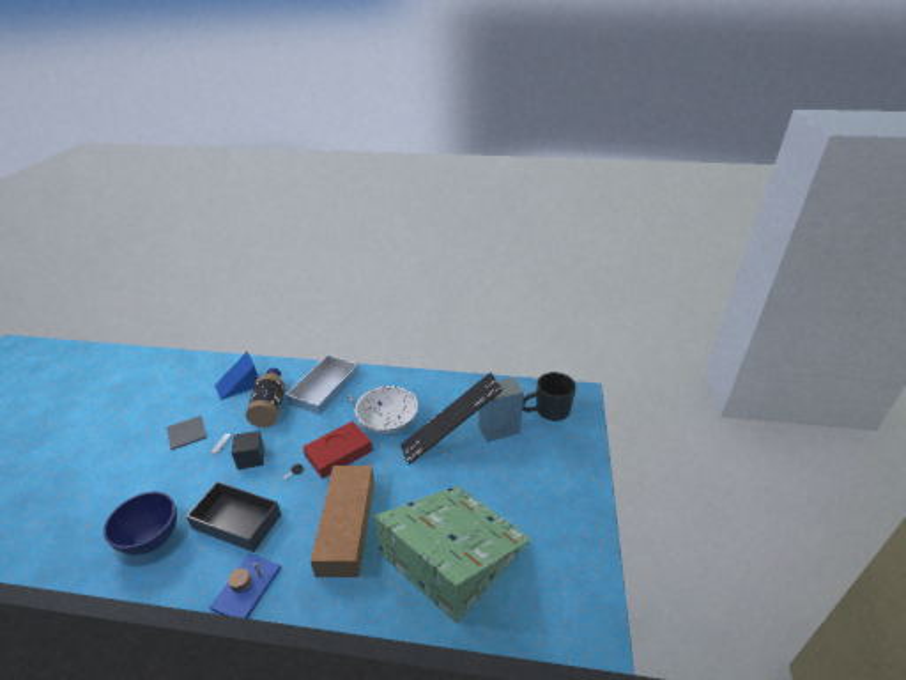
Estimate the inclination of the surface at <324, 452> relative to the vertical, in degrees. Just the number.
87

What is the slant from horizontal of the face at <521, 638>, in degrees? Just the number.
0

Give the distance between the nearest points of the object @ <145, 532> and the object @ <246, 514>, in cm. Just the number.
1.2

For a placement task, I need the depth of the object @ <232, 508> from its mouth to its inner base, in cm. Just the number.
3.3

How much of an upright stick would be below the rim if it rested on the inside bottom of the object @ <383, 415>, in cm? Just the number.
3.2

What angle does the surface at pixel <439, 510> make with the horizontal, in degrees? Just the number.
29

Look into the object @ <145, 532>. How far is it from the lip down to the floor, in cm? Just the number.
4.9

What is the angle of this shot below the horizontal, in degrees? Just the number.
36

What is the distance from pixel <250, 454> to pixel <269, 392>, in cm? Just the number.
14.3

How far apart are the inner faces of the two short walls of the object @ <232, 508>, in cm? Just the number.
11.9

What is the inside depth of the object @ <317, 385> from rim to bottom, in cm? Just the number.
2.5

